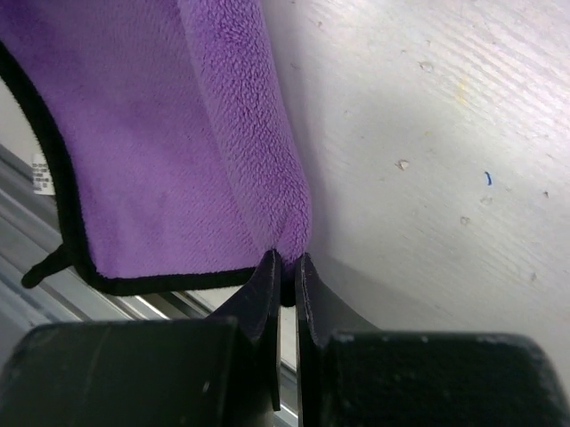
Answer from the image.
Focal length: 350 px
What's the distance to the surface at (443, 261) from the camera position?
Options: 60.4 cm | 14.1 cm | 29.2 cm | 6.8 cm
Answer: 14.1 cm
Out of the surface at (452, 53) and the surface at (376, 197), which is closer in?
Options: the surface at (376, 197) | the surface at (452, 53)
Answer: the surface at (452, 53)
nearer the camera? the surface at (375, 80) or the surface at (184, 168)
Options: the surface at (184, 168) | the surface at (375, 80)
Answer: the surface at (375, 80)
